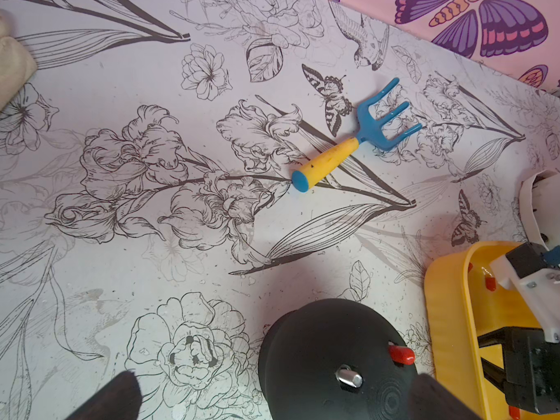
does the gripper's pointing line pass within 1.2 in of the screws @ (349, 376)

No

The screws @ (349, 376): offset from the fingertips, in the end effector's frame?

4.6 cm right, 6.3 cm down, 5.2 cm forward

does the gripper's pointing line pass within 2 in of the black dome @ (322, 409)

No

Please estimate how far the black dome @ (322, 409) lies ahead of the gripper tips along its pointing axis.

4.5 cm

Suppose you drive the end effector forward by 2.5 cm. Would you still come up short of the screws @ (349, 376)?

Yes

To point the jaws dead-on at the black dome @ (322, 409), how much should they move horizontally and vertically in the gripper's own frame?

2.9 cm right, 8.2 cm down

